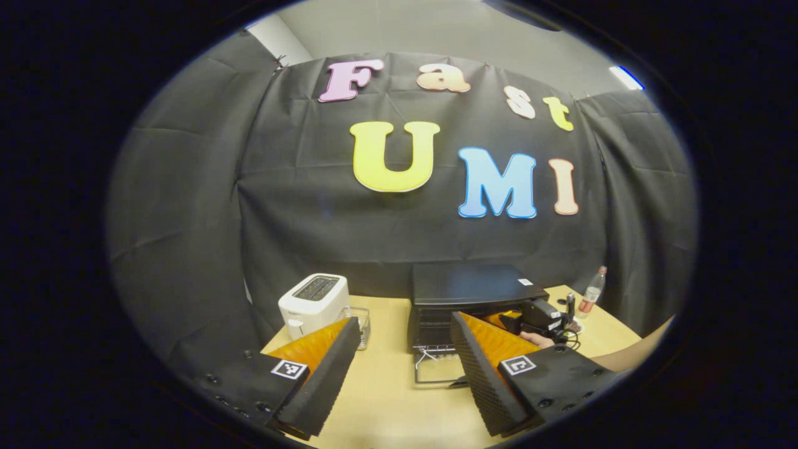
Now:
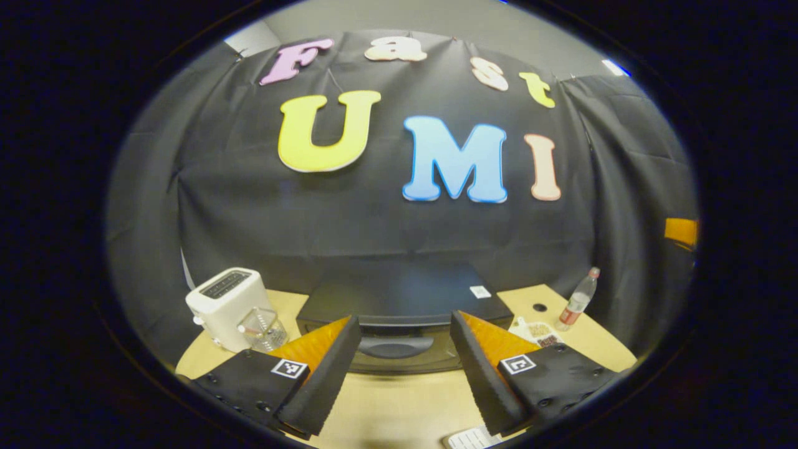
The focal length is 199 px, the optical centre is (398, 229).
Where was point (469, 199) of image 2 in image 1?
[508, 216]
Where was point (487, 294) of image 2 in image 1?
[530, 283]
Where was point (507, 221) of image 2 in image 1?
[536, 232]
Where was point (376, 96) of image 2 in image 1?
[436, 128]
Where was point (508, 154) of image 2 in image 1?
[537, 178]
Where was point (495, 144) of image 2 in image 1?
[527, 171]
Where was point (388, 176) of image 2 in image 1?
[447, 197]
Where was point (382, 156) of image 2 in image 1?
[441, 180]
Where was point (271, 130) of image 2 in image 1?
[342, 149]
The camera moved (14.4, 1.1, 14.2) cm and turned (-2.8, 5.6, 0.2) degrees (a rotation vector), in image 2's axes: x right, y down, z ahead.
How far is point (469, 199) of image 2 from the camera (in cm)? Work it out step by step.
In image 1: (508, 216)
Lens distortion: too large to triangulate
Depth by eye ≈ 60.8 cm
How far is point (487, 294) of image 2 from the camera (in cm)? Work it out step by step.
In image 1: (530, 283)
Lens distortion: too large to triangulate
Depth by eye ≈ 31.5 cm
